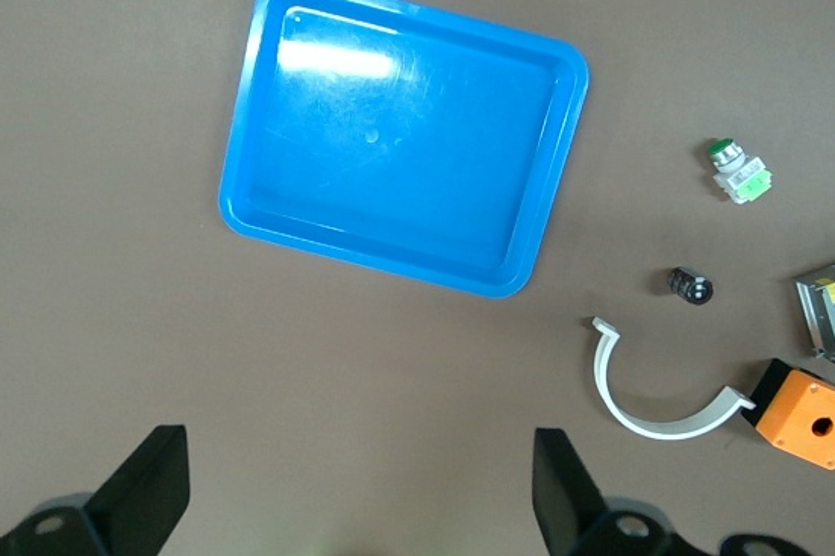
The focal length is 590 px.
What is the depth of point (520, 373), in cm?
66.2
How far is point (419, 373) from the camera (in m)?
0.666
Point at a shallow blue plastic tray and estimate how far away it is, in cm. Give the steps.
Position in the image: (403, 131)
Endpoints: (238, 96), (560, 177)
Apparent size = √((560 - 238)² + (177 - 96)²) = 332 px
Real size ≈ 33.3 cm
Depth = focal length · real size / apparent size = 590 · 33.3 / 332 = 59.2 cm
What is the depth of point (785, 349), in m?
0.644
